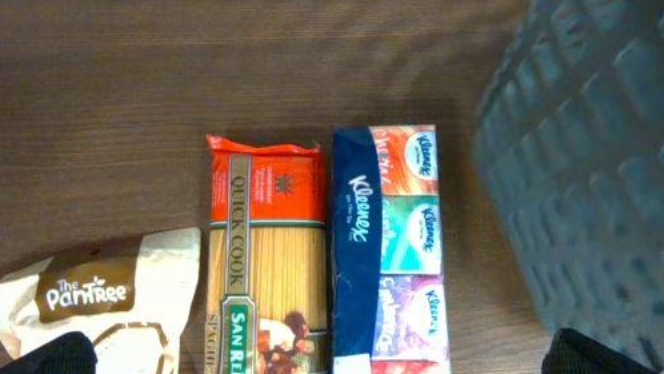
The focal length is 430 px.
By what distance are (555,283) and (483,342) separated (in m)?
0.079

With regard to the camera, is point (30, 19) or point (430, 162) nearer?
point (430, 162)

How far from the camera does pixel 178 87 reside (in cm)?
37.5

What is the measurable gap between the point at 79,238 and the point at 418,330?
268 mm

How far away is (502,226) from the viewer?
0.346 meters

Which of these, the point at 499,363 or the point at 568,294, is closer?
the point at 568,294

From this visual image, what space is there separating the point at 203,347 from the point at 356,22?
302mm

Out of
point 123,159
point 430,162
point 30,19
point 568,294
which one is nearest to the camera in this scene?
point 568,294

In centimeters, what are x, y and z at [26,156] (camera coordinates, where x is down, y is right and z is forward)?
(-2.5, -25.2, 35.7)

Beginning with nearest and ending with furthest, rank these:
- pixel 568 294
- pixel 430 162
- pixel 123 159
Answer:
pixel 568 294 < pixel 430 162 < pixel 123 159

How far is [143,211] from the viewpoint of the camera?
0.347 m

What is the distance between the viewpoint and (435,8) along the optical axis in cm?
39.7

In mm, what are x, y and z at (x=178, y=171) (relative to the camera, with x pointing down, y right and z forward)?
(-12, -126, 356)

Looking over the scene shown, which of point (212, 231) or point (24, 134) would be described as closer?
point (212, 231)

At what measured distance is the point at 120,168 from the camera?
35.6 cm

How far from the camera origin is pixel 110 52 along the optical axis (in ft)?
1.254

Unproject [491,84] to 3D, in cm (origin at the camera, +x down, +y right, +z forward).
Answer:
(-9.0, 14.1, 38.3)

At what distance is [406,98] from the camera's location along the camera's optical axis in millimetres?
375

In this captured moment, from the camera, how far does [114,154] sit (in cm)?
35.9

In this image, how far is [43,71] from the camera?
37.7cm

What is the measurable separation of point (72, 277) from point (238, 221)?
12.1 cm

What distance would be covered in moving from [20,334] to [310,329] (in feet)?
0.640

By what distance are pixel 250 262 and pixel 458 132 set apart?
20.2 cm
